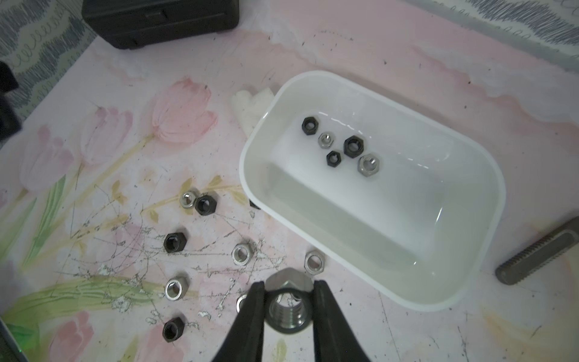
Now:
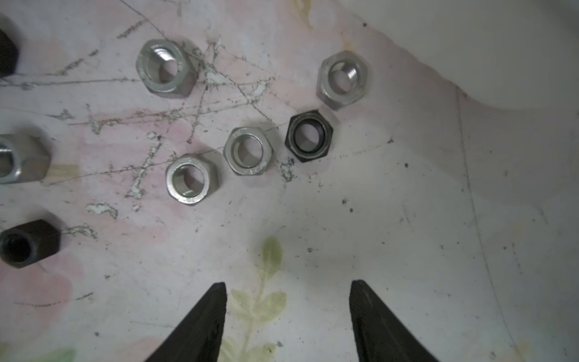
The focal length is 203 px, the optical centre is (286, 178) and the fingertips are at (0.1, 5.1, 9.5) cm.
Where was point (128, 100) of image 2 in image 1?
[224, 263]
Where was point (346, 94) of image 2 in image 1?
[315, 271]
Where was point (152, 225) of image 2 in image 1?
[225, 325]
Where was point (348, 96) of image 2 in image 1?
[315, 272]
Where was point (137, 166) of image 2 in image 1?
[223, 294]
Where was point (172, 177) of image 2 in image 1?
[238, 302]
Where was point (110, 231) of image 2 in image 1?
[206, 326]
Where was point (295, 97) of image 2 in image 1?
[295, 265]
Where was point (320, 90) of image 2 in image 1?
[305, 265]
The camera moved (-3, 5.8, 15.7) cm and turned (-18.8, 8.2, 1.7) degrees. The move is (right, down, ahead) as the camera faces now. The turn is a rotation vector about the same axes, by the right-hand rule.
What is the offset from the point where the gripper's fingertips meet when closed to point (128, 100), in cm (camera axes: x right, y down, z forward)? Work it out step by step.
Match in image 1: (224, 263)
Lens distortion: small, but non-square pixels can throw off triangulation
Depth: about 11.2 cm
Right of the camera: about -8.7 cm
Down from the camera: about -4.0 cm
Offset = (right, down, depth) - fingertips = (-8.7, -4.0, 11.2) - (0.1, 5.1, 9.5) = (-8.8, -9.1, 1.7) cm
Would the fingertips close on that exact spot? no
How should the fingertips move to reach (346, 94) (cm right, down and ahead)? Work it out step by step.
Match in image 1: (315, 271)
Lens distortion: small, but non-square pixels can throw off triangulation
Depth: about 10.5 cm
Right of the camera: about 3.1 cm
Down from the camera: about -4.0 cm
Offset = (right, down, depth) - fingertips = (3.1, -4.0, 10.5) - (0.1, 5.1, 9.5) = (3.0, -9.1, 1.0) cm
Would the fingertips close on that exact spot? no
